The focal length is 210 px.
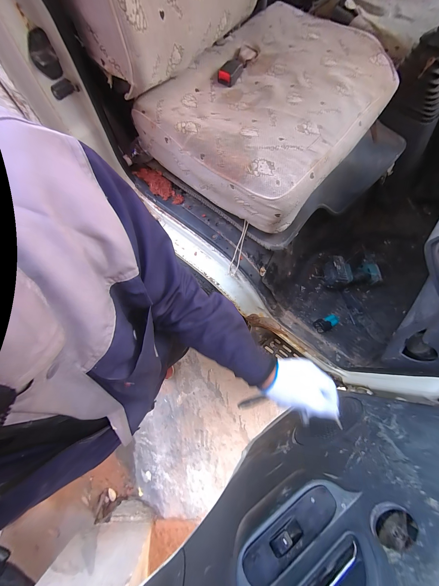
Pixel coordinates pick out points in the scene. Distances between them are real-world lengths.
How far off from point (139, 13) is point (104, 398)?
68.0 centimetres

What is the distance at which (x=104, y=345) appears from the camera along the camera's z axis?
21.1 cm

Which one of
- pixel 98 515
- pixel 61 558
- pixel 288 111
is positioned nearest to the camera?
pixel 288 111

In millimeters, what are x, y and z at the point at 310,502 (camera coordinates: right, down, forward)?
(126, 292, 297)

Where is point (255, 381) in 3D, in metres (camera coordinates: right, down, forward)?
(0.067, 0.161, 0.391)

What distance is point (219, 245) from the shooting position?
0.674 meters

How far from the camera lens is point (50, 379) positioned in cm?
18.5

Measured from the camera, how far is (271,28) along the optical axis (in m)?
0.661

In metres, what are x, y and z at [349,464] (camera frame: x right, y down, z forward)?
(0.219, 0.287, 0.358)

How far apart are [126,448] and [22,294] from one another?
157.5cm

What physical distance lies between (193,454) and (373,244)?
137.3cm

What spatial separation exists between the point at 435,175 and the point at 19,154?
143.4cm

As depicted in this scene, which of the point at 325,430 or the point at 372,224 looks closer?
the point at 325,430

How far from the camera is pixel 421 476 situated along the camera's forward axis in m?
0.278

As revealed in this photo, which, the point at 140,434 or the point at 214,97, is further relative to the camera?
the point at 140,434

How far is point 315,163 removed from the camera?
0.489 m

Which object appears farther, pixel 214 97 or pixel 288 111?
pixel 214 97

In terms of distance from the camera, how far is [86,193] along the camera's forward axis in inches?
7.37

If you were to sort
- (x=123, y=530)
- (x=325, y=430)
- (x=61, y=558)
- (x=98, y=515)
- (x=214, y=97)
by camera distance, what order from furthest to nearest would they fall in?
(x=98, y=515)
(x=123, y=530)
(x=61, y=558)
(x=214, y=97)
(x=325, y=430)

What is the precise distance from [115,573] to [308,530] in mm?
998

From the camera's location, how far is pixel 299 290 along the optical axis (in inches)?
33.82

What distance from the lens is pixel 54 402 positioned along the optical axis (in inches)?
7.31

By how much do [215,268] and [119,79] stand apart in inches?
20.65
